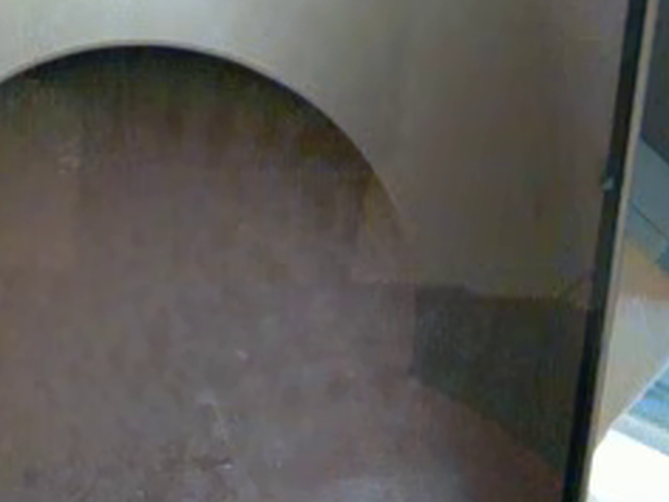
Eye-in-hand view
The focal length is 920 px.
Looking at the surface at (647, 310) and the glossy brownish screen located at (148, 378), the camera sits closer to the glossy brownish screen located at (148, 378).
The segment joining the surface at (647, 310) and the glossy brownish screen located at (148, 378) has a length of 1032 millimeters.
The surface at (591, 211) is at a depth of 80 millimeters.
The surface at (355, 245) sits 77 millimeters from the camera.
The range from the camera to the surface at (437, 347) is 80 millimeters.
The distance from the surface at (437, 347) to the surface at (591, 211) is 16 millimeters.
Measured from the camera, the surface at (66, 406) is 76 millimeters away.
